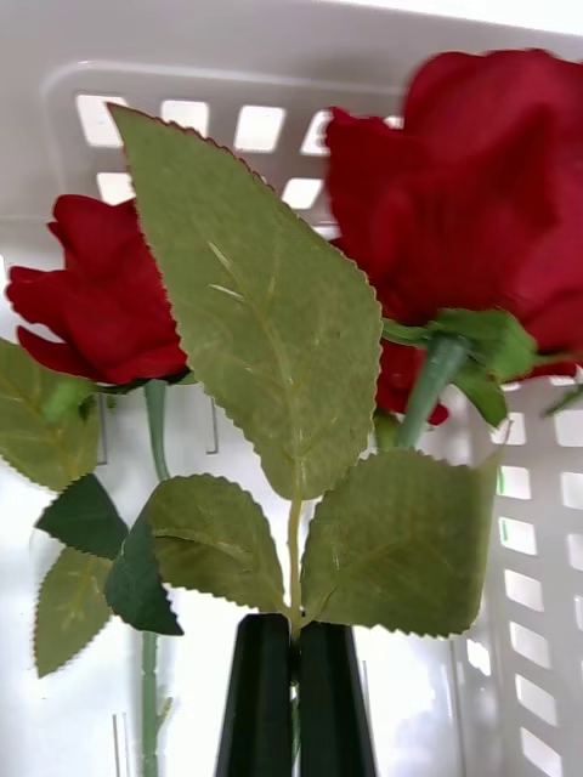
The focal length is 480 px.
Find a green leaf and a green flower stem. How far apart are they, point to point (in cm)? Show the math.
Green leaf: pixel (264, 313), depth: about 9.7 cm
Green flower stem: pixel (154, 392), depth: about 19.6 cm
Gap in the image plane: about 5.2 cm
Depth gap = 19.6 - 9.7 = 9.9 cm
Total distance = sqrt(gap in the image plane^2 + depth gap^2) = sqrt(5.2^2 + 9.9^2) = 11.2 cm
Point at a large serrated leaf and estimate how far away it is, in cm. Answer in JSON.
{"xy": [24, 438], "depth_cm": 18.1}
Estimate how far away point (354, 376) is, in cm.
9.9
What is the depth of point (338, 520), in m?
0.100
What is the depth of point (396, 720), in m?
0.220
